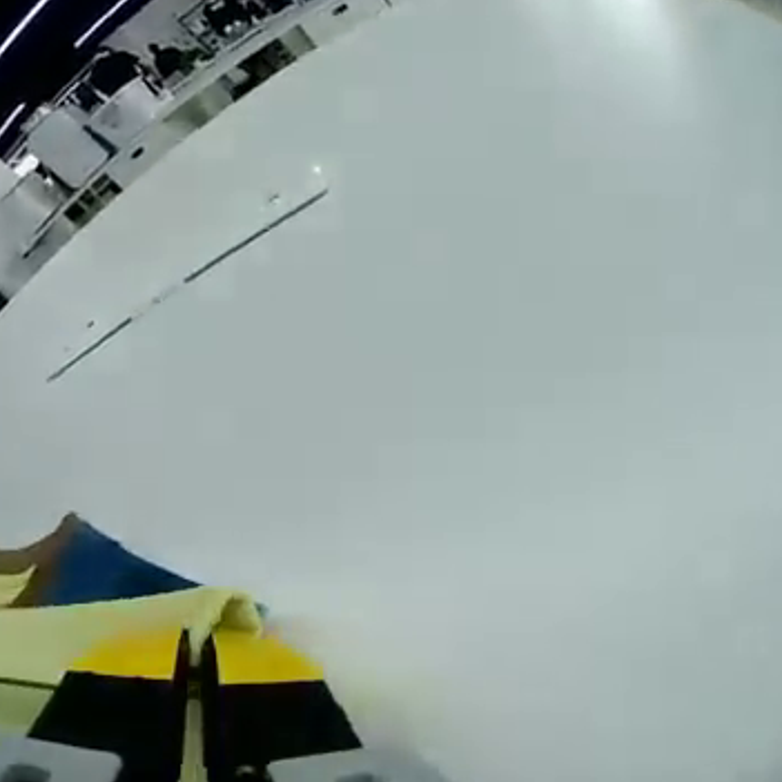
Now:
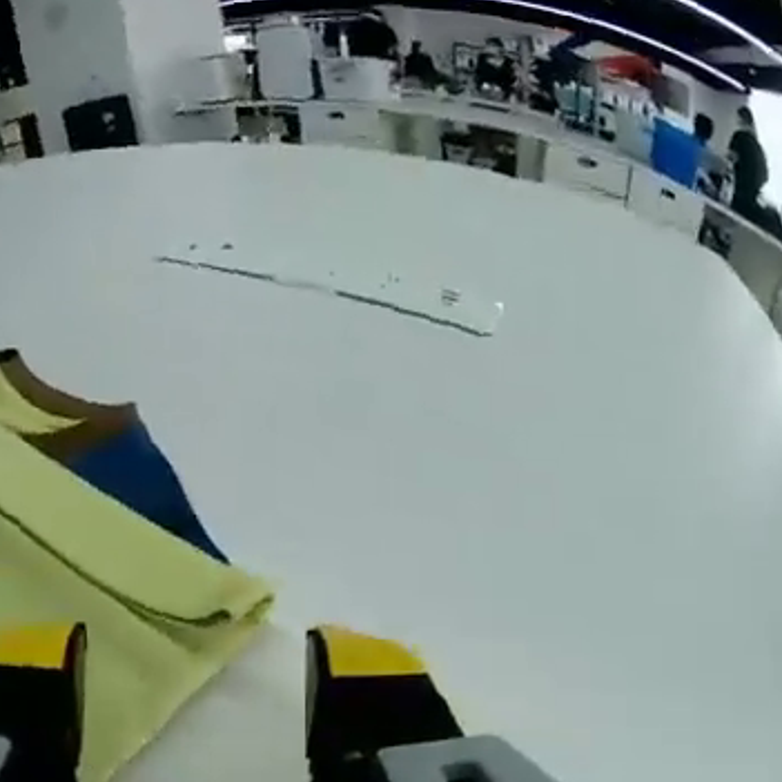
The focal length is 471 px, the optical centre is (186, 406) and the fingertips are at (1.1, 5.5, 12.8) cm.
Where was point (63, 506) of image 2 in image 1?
[57, 640]
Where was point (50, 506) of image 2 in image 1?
[48, 648]
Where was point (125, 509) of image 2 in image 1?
[99, 604]
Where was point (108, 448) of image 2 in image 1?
[68, 565]
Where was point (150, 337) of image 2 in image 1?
[68, 446]
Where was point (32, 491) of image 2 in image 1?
[32, 646]
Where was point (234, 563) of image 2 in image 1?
[202, 584]
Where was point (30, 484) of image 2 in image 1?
[29, 642]
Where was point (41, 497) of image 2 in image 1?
[39, 646]
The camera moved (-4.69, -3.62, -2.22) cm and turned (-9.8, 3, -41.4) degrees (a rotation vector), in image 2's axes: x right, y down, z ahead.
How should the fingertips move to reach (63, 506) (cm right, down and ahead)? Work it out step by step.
In image 1: (57, 640)
Lens distortion: too large to triangulate
Depth by eye ~ 19.3 cm
Right of the camera ~ -5.3 cm
Down from the camera ~ 4.3 cm
Offset = (right, down, depth) - fingertips = (-5.3, 4.3, 19.3) - (1.1, 5.5, 12.8) = (-6.4, -1.2, 6.5) cm
Between the fingers? no
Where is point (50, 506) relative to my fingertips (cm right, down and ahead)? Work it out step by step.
In image 1: (48, 648)
Lens distortion: too large to triangulate
Depth by eye ~ 19.4 cm
Right of the camera ~ -5.9 cm
Down from the camera ~ 4.3 cm
Offset = (right, down, depth) - fingertips = (-5.9, 4.3, 19.4) - (1.1, 5.5, 12.8) = (-7.0, -1.2, 6.6) cm
Between the fingers? no
